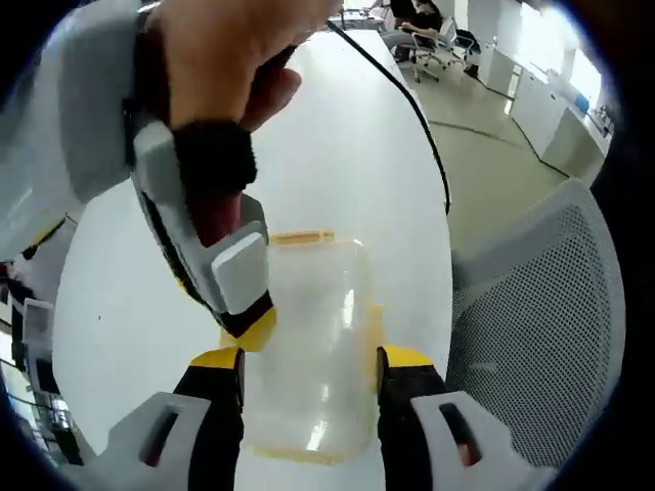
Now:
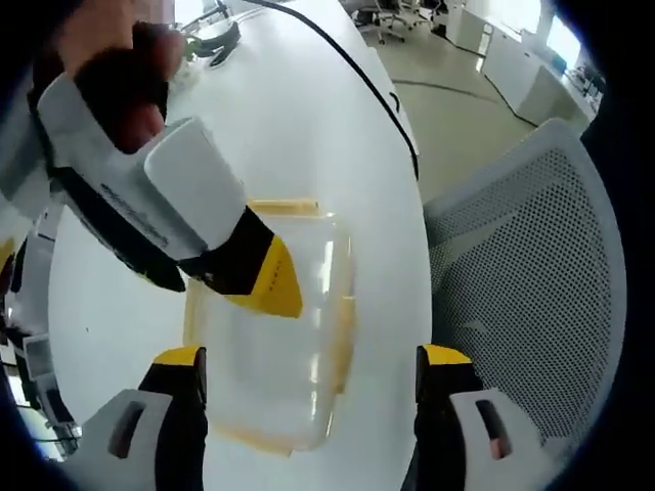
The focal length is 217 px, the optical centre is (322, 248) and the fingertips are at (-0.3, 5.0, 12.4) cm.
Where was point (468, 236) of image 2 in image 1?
[490, 282]
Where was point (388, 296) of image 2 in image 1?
[408, 322]
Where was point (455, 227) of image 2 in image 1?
[480, 274]
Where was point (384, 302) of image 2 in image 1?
[404, 327]
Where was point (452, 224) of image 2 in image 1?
[477, 271]
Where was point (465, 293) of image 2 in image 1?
[481, 331]
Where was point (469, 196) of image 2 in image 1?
[494, 247]
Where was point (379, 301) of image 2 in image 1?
[399, 326]
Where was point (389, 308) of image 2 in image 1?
[408, 333]
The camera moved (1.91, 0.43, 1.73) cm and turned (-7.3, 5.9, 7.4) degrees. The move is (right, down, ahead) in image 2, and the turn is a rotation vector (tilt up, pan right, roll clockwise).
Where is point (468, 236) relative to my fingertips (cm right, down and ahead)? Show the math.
Match in image 1: (490, 282)
Lens distortion: too large to triangulate
Estimated depth ≈ 17.9 cm
Right of the camera ≈ 14.4 cm
Down from the camera ≈ -1.1 cm
Offset = (right, down, depth) - fingertips = (14.4, -1.1, 17.9) - (-0.3, 5.0, 12.4) = (14.7, -6.1, 5.5) cm
Between the fingers? no
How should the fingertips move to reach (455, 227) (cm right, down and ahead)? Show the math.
Match in image 1: (480, 274)
Lens distortion: too large to triangulate
Estimated depth ≈ 19.0 cm
Right of the camera ≈ 13.6 cm
Down from the camera ≈ -2.1 cm
Offset = (right, down, depth) - fingertips = (13.6, -2.1, 19.0) - (-0.3, 5.0, 12.4) = (13.9, -7.1, 6.6) cm
Between the fingers? no
